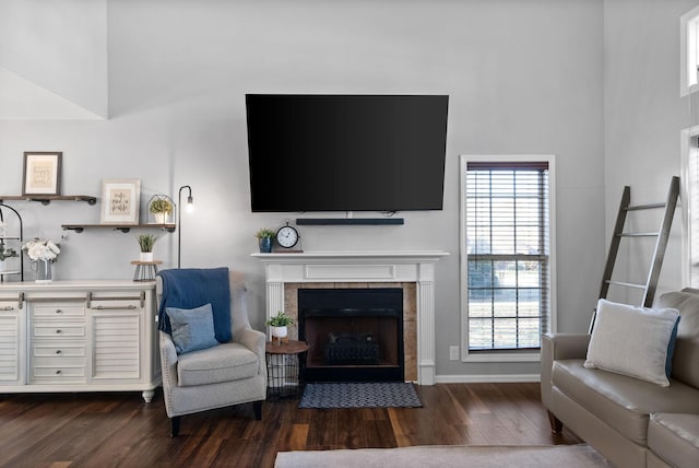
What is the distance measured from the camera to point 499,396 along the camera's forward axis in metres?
4.01

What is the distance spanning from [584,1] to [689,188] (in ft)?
6.81

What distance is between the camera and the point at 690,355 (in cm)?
265

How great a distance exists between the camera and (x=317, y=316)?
14.4 ft

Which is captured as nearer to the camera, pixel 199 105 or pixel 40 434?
pixel 40 434

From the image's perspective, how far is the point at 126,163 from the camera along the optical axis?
14.5 feet

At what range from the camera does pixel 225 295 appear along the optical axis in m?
3.94

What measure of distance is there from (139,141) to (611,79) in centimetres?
422

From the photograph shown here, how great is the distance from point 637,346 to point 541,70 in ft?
8.95

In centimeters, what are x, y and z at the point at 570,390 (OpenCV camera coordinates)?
(131, 93, 292)

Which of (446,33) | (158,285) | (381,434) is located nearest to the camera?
(381,434)

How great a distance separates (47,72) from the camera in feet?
11.9

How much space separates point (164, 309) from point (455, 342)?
249 centimetres

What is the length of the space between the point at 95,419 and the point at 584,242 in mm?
4253

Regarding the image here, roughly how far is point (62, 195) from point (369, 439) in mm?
3367

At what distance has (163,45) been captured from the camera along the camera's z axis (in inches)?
173

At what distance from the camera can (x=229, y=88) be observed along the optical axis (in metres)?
4.42

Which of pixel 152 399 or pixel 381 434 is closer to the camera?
pixel 381 434

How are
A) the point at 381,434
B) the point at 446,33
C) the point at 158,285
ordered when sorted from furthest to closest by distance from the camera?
the point at 446,33 → the point at 158,285 → the point at 381,434

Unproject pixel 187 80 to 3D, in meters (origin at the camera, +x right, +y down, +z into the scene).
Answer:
(-1.45, -1.37, 4.40)

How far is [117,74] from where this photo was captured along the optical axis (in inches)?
173

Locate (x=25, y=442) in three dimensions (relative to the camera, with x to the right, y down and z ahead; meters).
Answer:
(-2.08, 1.33, 3.16)
